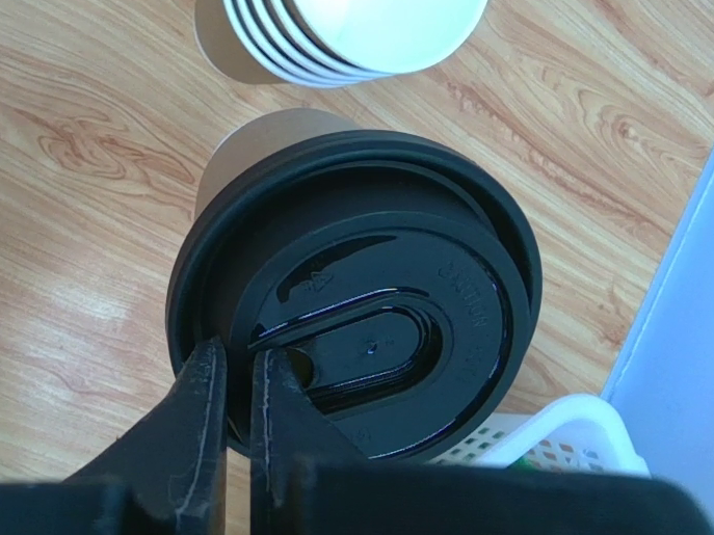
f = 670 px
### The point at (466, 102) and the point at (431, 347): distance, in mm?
312 millimetres.

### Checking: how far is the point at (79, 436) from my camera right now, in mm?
341 millimetres.

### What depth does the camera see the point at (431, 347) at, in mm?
154 millimetres.

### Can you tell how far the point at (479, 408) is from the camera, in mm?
161 millimetres.

